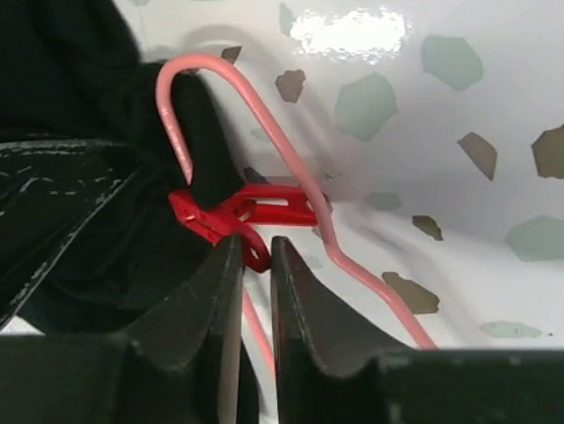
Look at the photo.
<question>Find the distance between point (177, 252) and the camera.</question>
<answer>188mm.</answer>
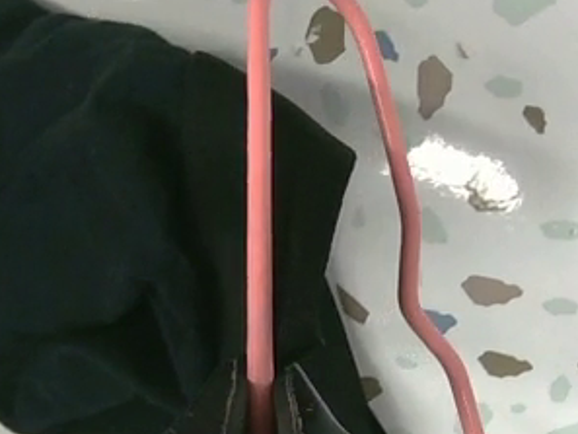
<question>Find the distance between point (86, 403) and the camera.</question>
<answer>322mm.</answer>
